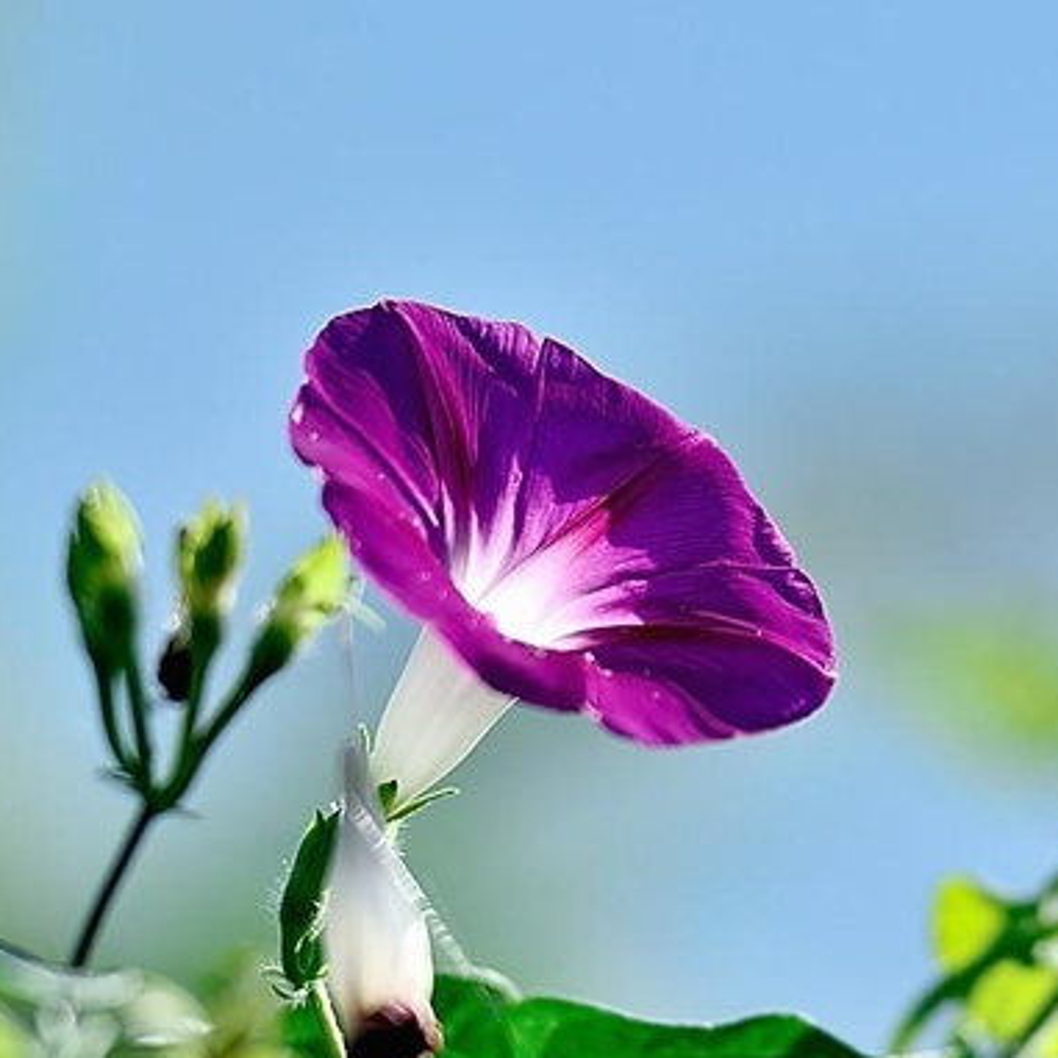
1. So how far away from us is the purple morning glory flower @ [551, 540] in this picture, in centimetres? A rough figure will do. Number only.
40
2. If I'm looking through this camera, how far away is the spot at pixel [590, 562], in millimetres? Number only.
403
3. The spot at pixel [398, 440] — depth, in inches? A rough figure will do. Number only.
15
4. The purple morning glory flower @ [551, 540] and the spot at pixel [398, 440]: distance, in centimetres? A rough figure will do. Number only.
3
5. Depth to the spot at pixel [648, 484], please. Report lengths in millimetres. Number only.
410
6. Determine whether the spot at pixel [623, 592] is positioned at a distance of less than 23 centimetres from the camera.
no
